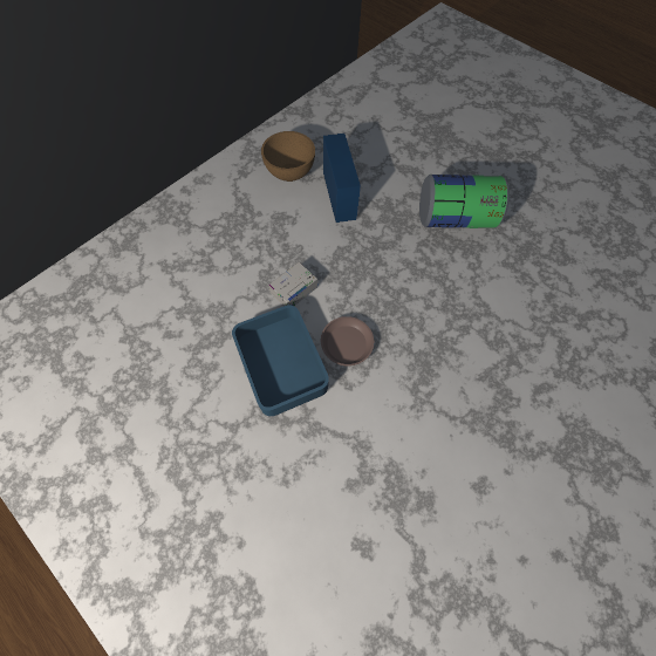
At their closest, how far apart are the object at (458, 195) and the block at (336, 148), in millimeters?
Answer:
97
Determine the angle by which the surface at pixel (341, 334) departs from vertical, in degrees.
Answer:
89
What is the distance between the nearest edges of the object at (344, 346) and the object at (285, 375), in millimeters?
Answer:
10
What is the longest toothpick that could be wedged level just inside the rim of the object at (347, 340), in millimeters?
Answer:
65
